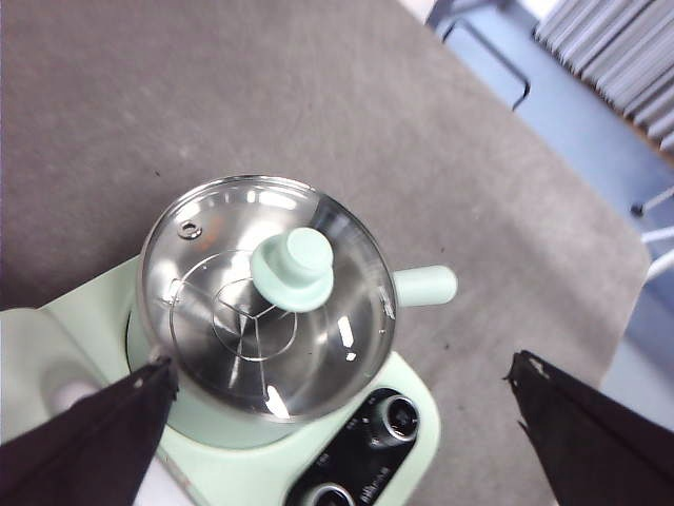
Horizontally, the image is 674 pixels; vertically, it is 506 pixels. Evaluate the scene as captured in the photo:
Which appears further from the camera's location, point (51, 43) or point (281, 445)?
point (51, 43)

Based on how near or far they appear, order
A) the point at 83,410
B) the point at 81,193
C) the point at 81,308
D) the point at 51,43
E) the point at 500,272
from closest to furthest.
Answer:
1. the point at 83,410
2. the point at 81,308
3. the point at 81,193
4. the point at 51,43
5. the point at 500,272

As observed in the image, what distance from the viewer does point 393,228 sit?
561mm

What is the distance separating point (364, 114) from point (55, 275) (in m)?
0.424

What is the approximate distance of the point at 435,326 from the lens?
0.514 m

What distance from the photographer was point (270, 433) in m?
0.298

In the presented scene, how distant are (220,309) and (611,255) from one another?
659 mm

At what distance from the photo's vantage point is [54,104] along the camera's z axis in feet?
1.467

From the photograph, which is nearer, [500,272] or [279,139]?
[279,139]

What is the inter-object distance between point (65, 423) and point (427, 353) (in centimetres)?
43.0

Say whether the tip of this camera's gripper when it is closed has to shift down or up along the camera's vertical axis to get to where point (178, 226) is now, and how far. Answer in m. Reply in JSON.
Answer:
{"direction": "up", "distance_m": 0.045}

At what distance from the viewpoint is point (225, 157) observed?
1.656 ft

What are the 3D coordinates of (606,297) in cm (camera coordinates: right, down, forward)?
(36.4, 6.2, 67.1)

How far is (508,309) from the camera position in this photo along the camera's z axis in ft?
1.886

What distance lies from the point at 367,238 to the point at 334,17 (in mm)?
535

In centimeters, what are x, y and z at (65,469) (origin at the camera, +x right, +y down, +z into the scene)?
(-4.8, 3.7, 8.2)

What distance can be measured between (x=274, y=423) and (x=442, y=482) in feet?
0.814

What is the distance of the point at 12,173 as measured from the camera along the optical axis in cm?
39.8

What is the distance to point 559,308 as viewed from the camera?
2.024 feet

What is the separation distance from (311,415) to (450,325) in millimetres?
302

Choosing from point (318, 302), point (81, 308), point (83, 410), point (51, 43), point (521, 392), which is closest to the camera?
point (83, 410)

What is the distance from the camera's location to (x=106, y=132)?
1.499 feet

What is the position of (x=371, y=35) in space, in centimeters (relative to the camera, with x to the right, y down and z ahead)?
(4.1, -34.2, 75.2)

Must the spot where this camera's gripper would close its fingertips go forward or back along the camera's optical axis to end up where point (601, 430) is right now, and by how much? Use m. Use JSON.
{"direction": "back", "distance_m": 0.039}

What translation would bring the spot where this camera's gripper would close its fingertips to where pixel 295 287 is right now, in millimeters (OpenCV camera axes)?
(-28, -11, 135)

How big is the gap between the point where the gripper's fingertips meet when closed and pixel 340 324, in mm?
189

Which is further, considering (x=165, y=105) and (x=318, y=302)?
(x=165, y=105)
